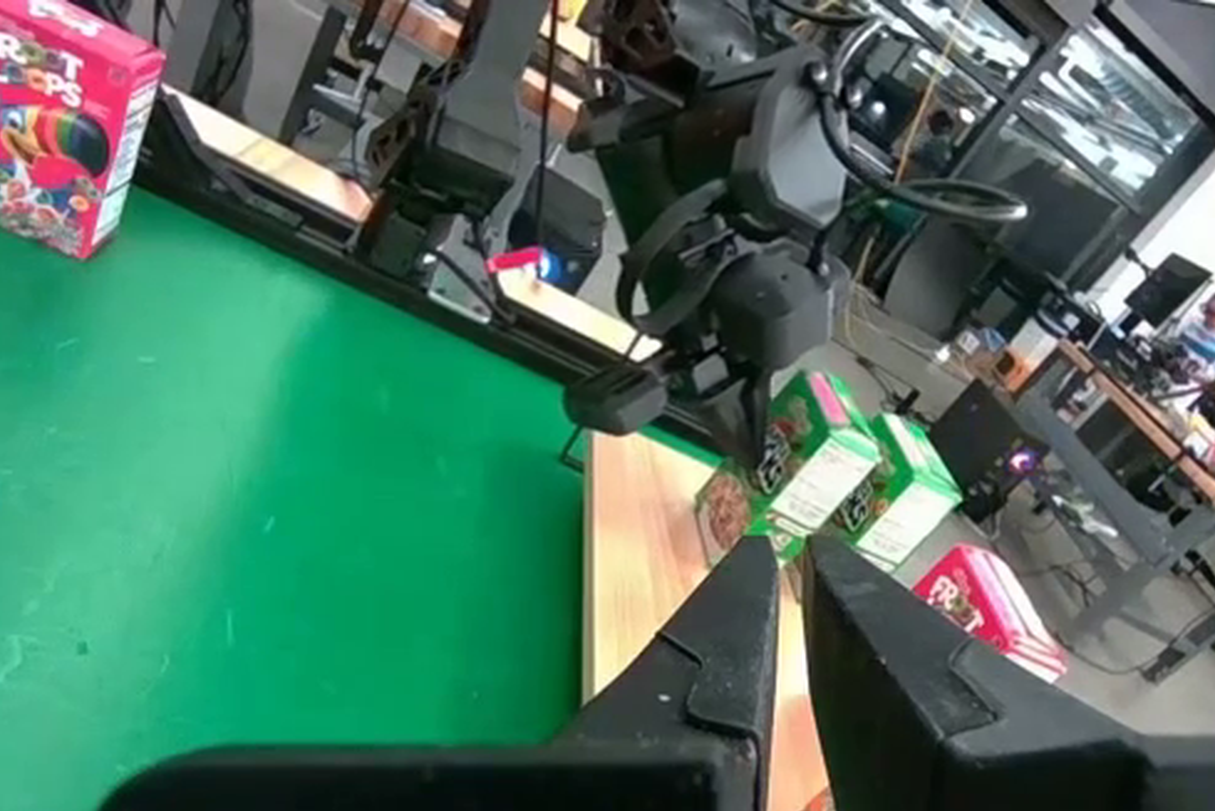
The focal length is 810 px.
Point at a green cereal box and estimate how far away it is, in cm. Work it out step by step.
Location: (772, 499)
Edge pixels: (710, 559), (852, 400)
Apparent span = sqrt((852 - 710)^2 + (559 - 400)^2) = 213 px
Physical span ≈ 13.2 cm
Distance = focal length * physical span / apparent span = 810 * 13.2 / 213 = 50.2 cm
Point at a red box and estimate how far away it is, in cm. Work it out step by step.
Location: (970, 586)
Edge pixels: (938, 562), (1063, 652)
Apparent span = sqrt((1063 - 938)^2 + (652 - 562)^2) = 154 px
Physical span ≈ 7.6 cm
Distance = focal length * physical span / apparent span = 810 * 7.6 / 154 = 40.0 cm
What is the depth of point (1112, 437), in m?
3.506
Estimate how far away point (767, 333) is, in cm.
39.7
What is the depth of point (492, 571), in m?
0.457
